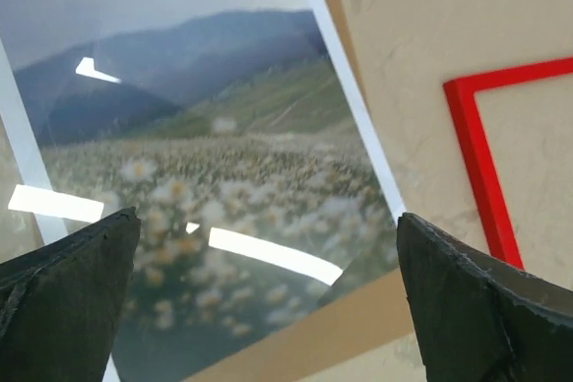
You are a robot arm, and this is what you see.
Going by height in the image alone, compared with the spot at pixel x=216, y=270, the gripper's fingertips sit higher.
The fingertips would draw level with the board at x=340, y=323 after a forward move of 5 centimetres.
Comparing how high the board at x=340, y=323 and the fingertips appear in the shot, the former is lower.
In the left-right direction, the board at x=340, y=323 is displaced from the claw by 5 centimetres to the right.
